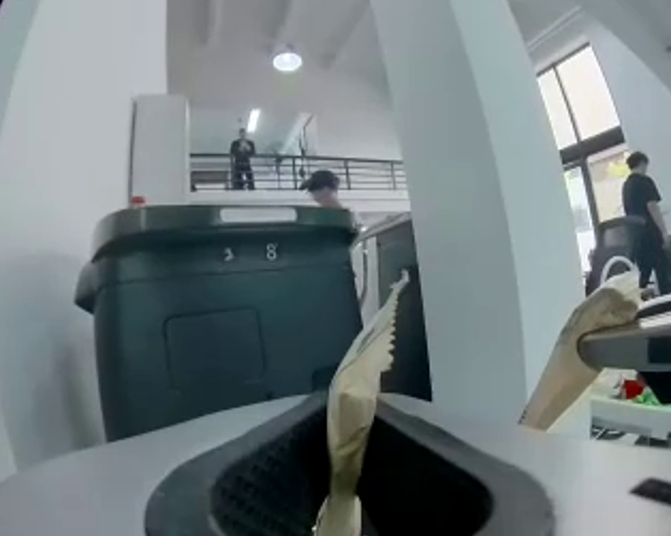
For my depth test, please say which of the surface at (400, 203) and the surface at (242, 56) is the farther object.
the surface at (400, 203)

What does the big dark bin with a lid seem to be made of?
Hard plastic

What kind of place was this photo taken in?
It was taken inside a tall, bright building with white walls and an upper level.

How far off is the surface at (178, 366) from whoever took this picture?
around 0.48 m

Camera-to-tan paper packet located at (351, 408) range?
around 0.09 m

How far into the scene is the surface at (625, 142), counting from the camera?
around 3.83 m

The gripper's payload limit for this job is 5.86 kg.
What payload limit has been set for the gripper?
The payload limit is 5.86 kg.

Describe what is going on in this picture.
A crinkled tan packet stands up between dark gripper jaws in the foreground, with a large dark green bin behind it. Another tan packet is at the right, and three people can be seen in the background, one of them behind a railing on an upper level. White walls and pillars surround the space.

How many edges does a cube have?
Twelve edges

